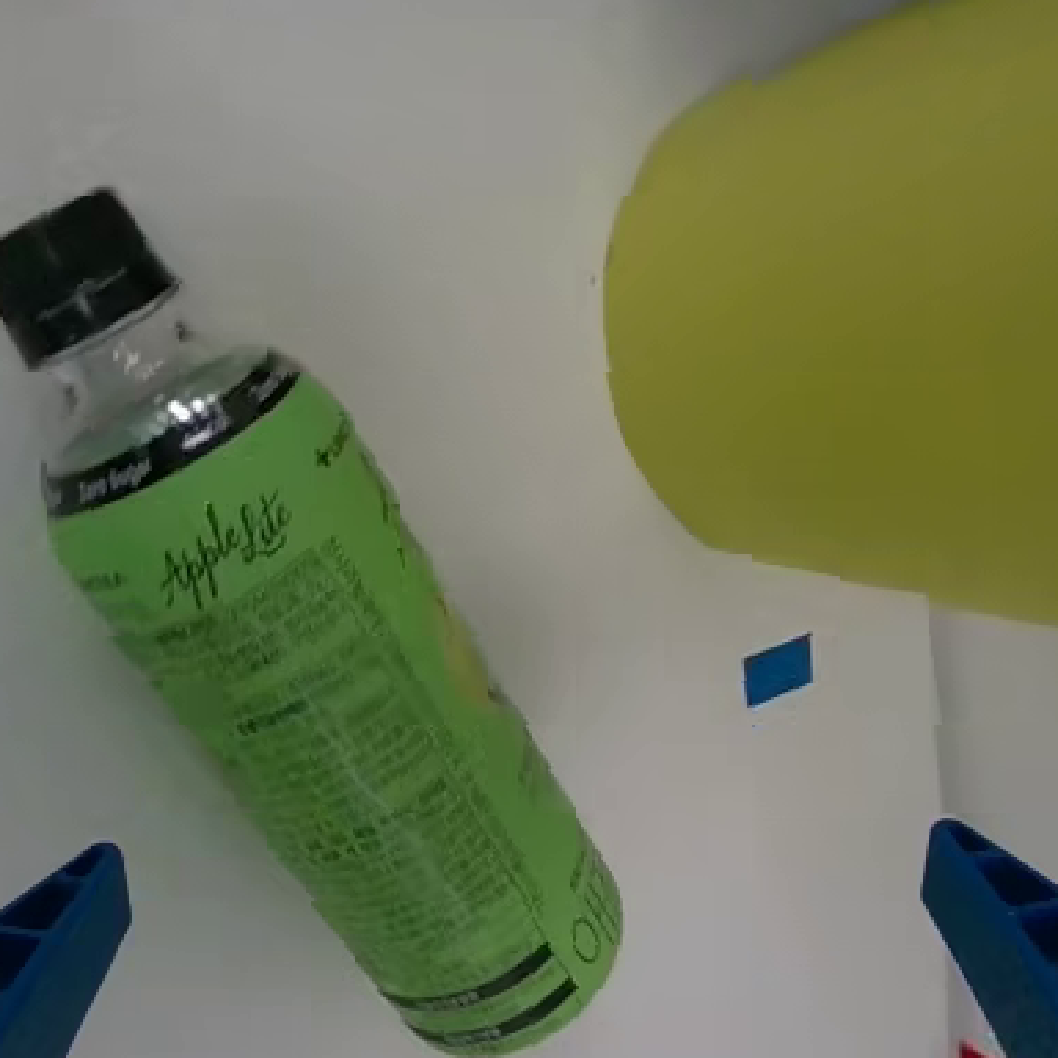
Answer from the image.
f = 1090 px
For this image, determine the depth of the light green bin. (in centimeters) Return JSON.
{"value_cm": 22.5}
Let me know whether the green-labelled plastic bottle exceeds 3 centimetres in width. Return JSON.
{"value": true}
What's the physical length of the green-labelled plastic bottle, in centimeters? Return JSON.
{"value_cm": 20.2}
